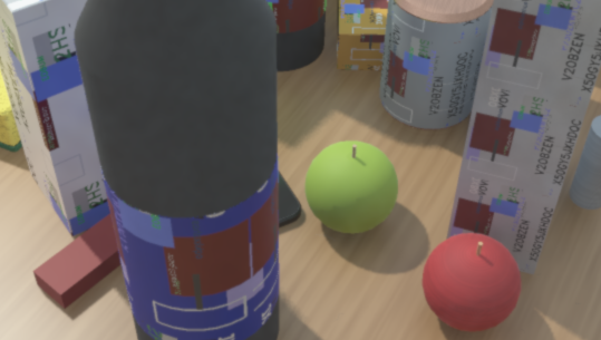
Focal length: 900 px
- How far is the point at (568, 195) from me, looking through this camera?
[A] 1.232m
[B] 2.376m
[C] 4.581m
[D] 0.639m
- D
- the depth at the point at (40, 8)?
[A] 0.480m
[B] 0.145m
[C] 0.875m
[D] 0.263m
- A
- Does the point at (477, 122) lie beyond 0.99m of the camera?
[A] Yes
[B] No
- B
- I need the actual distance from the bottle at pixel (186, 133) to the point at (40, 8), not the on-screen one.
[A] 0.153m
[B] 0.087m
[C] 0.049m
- A
